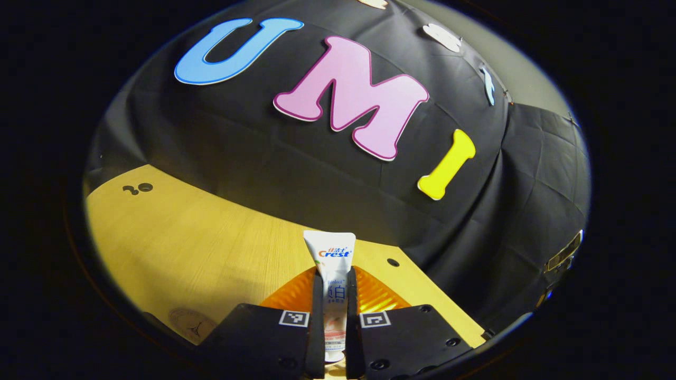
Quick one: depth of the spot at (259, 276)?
0.250 meters

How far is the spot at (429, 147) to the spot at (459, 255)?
0.635 meters

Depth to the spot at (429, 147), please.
0.459 meters

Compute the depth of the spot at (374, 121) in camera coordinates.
0.390 meters

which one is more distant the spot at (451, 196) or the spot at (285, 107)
The spot at (451, 196)

